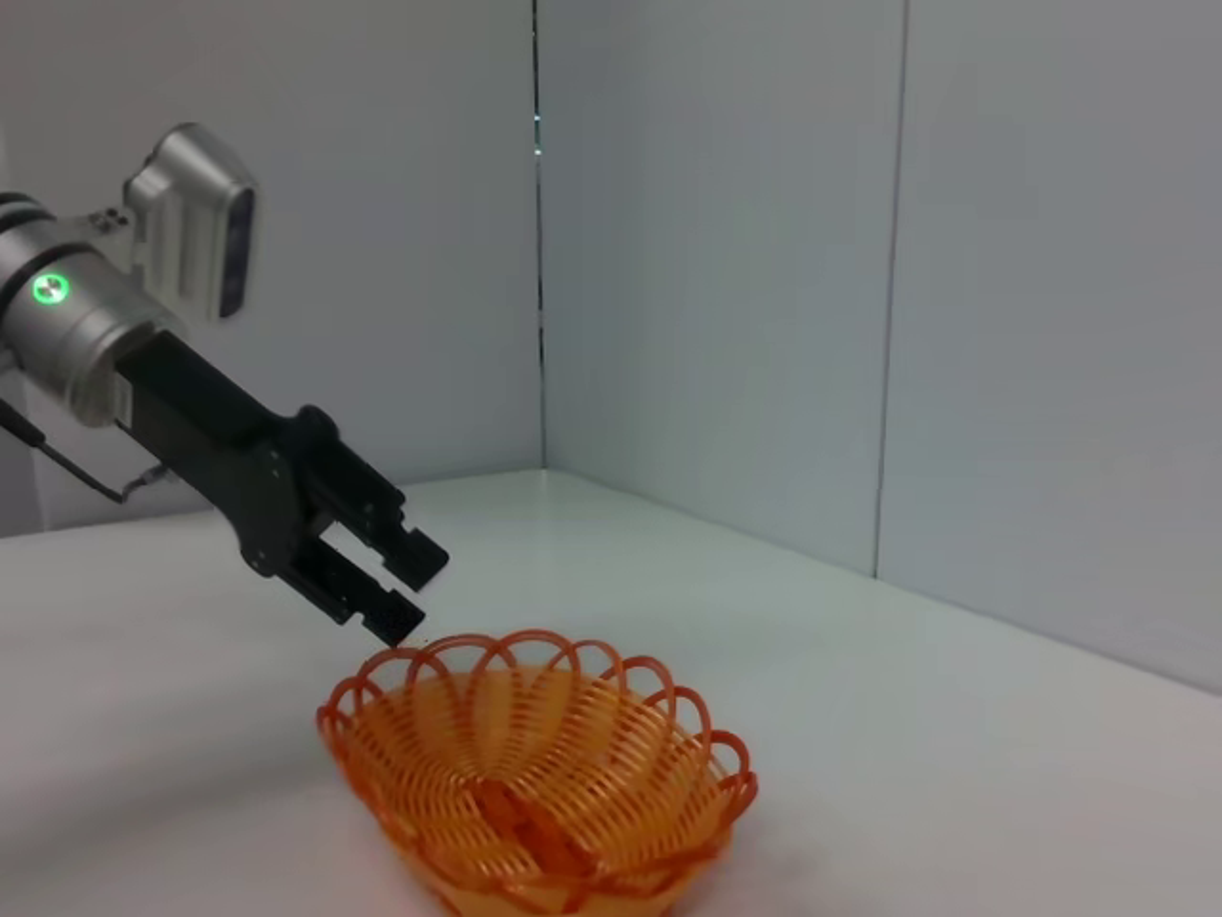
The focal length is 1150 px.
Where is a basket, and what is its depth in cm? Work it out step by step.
Position in the image: (545, 788)
Opposite edges: (344, 773), (751, 773)
Size in the image = 751 - 344 = 407 px
Actual size: about 13.7 cm
Depth = focal length * actual size / size in the image = 1150 * 13.7 / 407 = 38.7 cm
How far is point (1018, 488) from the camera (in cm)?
61.3
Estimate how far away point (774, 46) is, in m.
0.745
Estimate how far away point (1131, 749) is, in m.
0.479
